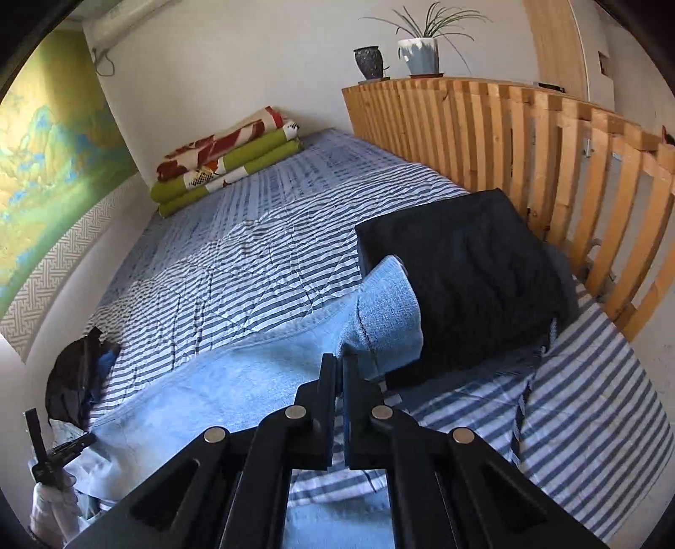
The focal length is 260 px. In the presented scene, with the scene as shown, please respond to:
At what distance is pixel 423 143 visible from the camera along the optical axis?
2.107 ft

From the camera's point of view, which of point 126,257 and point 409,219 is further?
point 126,257

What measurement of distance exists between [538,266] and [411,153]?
663 millimetres

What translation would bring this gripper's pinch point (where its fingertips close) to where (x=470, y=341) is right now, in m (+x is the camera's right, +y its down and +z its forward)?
(0.120, 0.009, 0.087)

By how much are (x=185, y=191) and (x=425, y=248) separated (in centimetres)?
132.2

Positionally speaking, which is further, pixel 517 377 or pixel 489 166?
pixel 489 166

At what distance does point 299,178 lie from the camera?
2.872 feet

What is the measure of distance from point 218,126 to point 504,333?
5.855 feet

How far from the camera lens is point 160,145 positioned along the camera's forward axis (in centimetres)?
121.6

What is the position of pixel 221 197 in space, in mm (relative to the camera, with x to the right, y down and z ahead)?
(-542, -440, 1066)

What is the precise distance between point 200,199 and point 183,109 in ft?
2.343

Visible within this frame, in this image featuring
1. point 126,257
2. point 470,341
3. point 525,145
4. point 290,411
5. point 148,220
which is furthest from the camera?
point 148,220

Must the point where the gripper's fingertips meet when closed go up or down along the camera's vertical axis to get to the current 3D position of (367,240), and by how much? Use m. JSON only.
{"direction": "up", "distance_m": 0.107}

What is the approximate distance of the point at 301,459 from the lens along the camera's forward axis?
0.063 meters

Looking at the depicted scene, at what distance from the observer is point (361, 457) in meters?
0.063

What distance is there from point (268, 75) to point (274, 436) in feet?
5.840

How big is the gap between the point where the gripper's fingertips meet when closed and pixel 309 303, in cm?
28.9

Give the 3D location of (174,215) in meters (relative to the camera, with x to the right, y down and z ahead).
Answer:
(-0.902, -0.424, 1.187)

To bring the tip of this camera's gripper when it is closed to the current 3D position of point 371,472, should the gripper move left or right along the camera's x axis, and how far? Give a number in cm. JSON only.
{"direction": "right", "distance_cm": 3.2}

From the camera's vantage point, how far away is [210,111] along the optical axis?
1201 millimetres

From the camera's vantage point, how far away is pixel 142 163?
4.067 feet

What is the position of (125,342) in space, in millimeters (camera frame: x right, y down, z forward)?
(-558, 131, 509)

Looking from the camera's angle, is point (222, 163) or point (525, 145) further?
point (222, 163)

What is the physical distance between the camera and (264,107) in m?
1.283

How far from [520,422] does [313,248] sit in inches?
17.80

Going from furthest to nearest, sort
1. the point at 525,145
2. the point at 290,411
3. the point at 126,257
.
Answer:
1. the point at 126,257
2. the point at 525,145
3. the point at 290,411

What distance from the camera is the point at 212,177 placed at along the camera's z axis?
112.8cm
